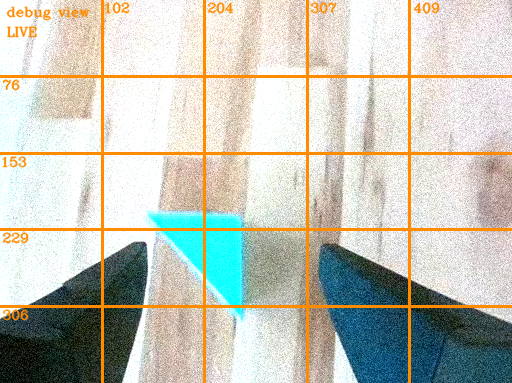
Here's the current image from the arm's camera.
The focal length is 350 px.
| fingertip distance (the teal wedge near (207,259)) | 3.4 centimeters |
